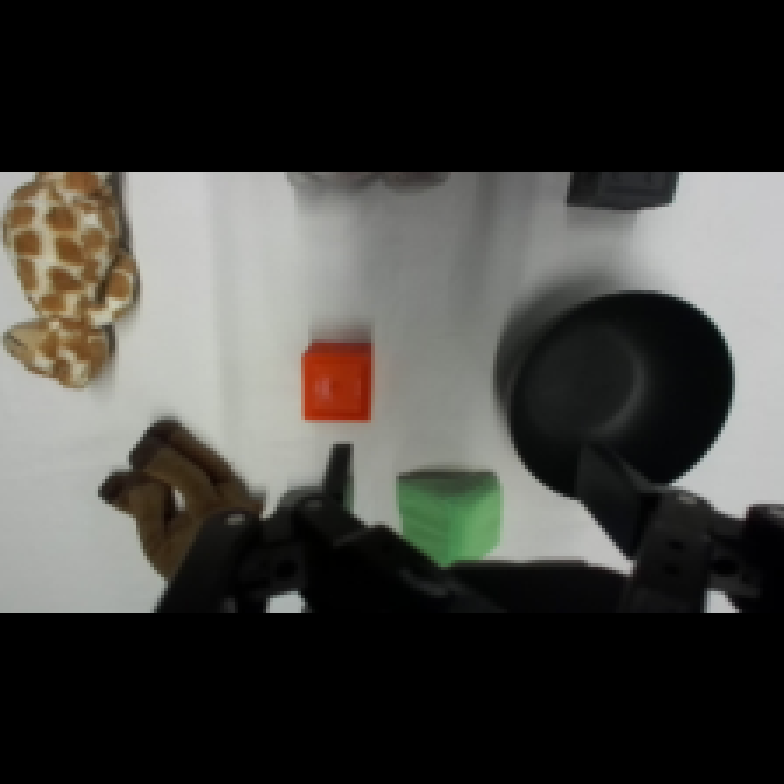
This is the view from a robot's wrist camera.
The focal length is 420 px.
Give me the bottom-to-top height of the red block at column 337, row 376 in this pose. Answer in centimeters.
5.1 cm
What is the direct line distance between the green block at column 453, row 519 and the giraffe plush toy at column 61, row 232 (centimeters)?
38.4 cm
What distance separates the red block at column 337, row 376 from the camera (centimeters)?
33.7 cm
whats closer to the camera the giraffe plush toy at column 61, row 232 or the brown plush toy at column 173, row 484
the giraffe plush toy
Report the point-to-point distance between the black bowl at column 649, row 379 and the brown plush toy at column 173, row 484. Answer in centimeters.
42.9 cm
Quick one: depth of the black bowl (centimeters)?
37.8 cm
